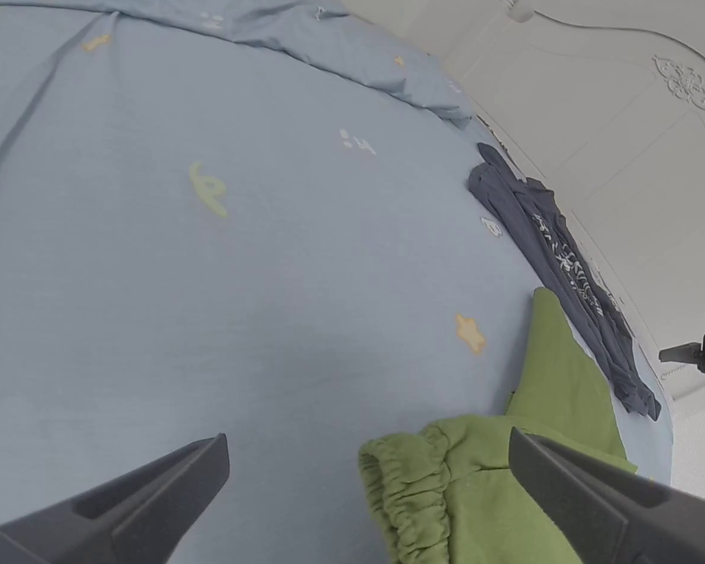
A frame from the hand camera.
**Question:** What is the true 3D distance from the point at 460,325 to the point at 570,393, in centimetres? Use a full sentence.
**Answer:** The distance from the point at 460,325 to the point at 570,393 is 13.6 cm.

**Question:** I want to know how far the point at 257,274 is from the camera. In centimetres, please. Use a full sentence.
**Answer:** The camera is separated from the point at 257,274 by 17.4 cm.

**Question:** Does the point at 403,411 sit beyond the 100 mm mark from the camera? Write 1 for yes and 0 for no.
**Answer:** 1

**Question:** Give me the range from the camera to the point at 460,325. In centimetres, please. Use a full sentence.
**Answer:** The estimated depth of the point at 460,325 from the camera is 24.7 cm.

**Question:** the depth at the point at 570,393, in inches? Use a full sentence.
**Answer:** The estimated depth of the point at 570,393 from the camera is 9.6 in.

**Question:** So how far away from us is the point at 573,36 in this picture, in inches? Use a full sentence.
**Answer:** The point at 573,36 is at a depth of 26.6 in.

